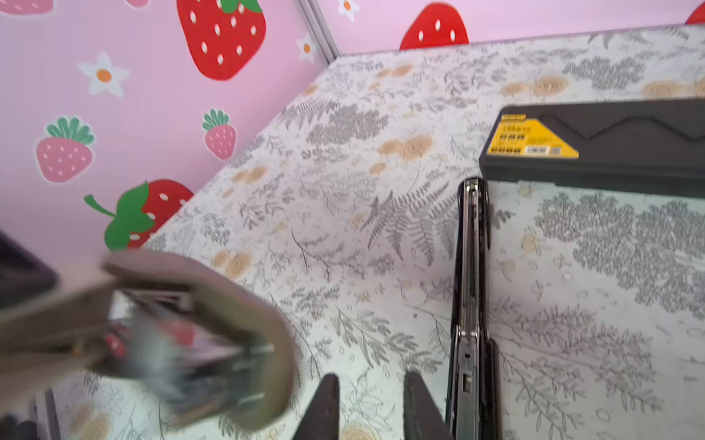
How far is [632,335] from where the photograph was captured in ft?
0.68

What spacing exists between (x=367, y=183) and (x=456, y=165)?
111 mm

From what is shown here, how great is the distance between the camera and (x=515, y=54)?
1.497ft

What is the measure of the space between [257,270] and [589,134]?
37.0 cm

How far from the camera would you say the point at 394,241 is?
343 millimetres

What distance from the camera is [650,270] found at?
22.2 centimetres

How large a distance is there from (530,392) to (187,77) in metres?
0.68

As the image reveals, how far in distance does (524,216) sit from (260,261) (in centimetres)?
29.8

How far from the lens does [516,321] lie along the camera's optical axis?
0.797ft

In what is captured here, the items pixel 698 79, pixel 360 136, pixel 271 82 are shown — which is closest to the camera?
pixel 698 79

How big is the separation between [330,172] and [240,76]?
1.176 ft

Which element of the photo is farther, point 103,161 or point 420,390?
point 103,161

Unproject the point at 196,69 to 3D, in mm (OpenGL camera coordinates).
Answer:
(-290, 264, -628)

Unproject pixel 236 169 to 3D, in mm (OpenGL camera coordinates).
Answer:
(-207, 87, -609)

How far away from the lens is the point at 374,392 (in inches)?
10.21

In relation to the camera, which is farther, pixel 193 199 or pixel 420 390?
pixel 193 199

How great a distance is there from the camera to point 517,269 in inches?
10.47

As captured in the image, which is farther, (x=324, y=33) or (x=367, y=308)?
(x=324, y=33)

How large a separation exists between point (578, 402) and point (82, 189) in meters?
0.69

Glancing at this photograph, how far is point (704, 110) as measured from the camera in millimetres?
248

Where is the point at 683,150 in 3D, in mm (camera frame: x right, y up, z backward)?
(251, 49, -236)

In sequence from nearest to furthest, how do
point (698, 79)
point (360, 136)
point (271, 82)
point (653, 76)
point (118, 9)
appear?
point (698, 79), point (653, 76), point (360, 136), point (118, 9), point (271, 82)

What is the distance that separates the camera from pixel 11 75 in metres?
0.48
